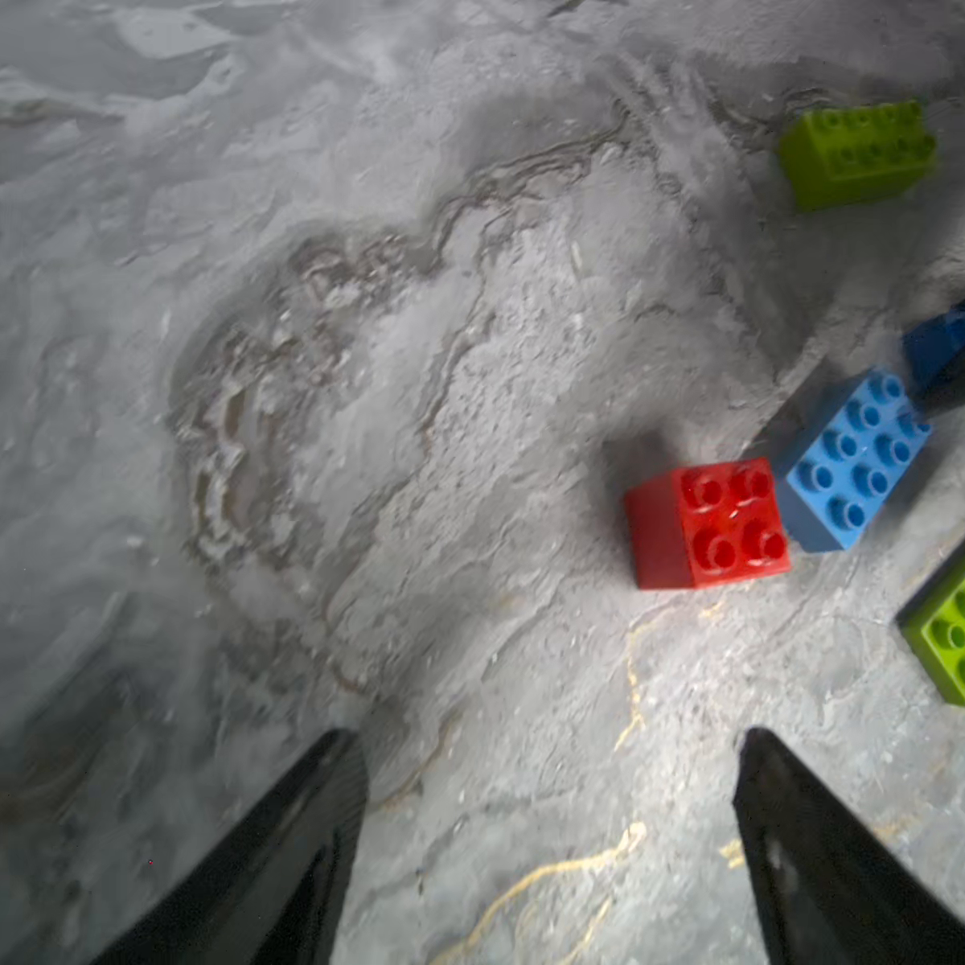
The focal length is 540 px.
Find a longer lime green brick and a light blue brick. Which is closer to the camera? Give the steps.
Longer lime green brick: pixel (851, 155), depth ~ 22.5 cm
Light blue brick: pixel (840, 470), depth ~ 18.9 cm
Comparison: 18.9 < 22.5
Answer: light blue brick
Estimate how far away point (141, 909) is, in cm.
13.2
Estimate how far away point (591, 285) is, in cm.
20.3
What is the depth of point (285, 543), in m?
0.158
